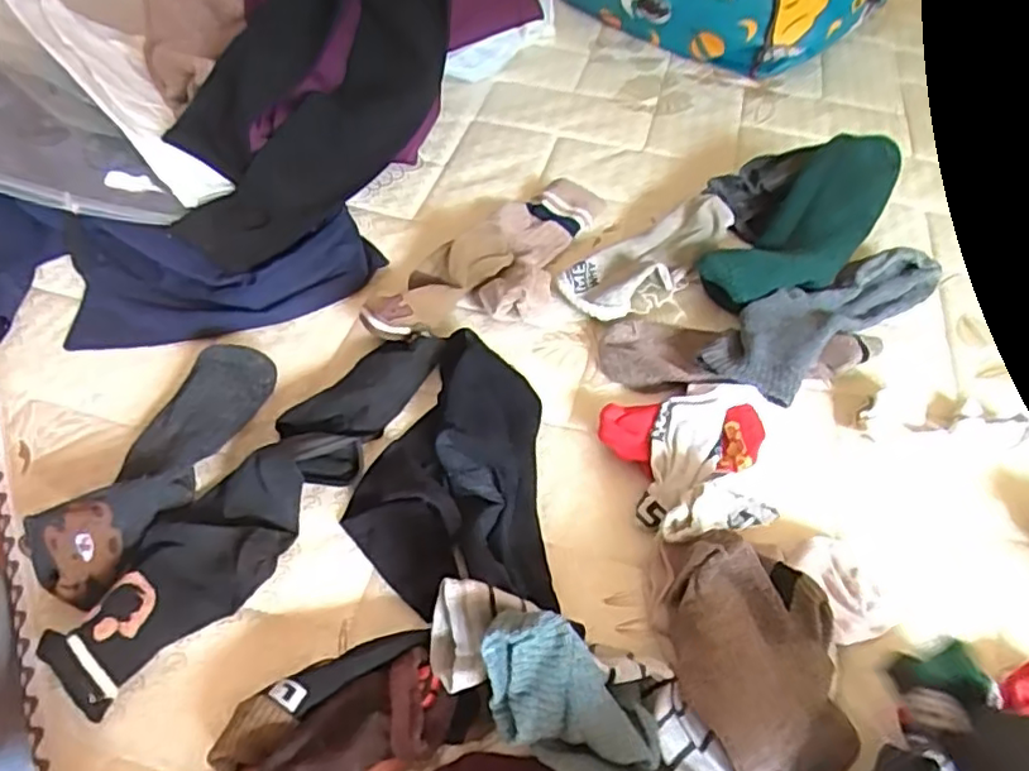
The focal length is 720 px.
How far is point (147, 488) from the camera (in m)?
0.502
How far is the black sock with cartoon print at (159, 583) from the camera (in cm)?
48.4
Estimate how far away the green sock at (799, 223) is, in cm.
66.5
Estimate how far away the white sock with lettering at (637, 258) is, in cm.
67.8
